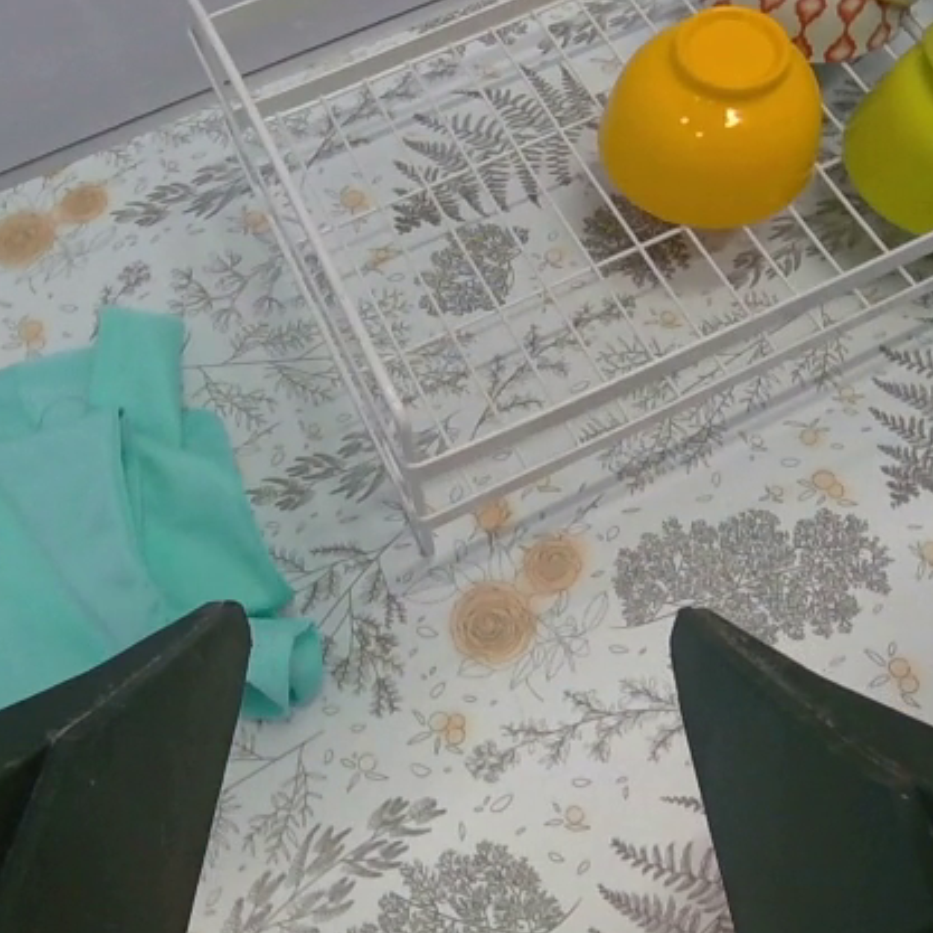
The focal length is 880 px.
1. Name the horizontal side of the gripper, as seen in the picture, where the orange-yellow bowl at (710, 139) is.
right
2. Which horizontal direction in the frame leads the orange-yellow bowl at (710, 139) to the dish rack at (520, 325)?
left
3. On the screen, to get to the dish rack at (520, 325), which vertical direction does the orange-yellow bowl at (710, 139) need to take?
down
